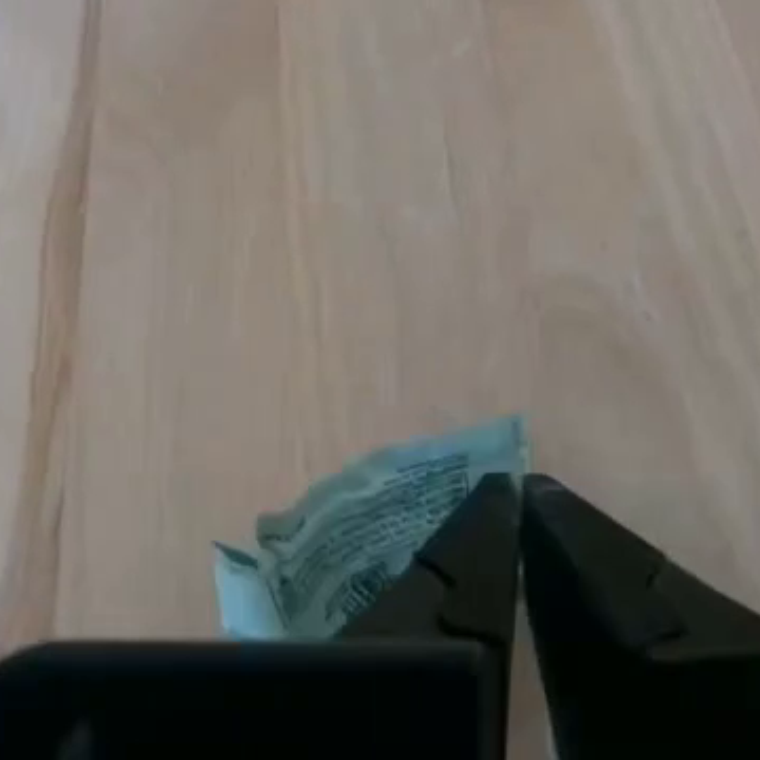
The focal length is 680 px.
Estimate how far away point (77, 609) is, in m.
0.121
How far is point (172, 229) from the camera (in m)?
0.144
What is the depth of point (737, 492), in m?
0.108
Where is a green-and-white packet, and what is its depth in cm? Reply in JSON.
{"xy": [338, 545], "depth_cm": 11.4}
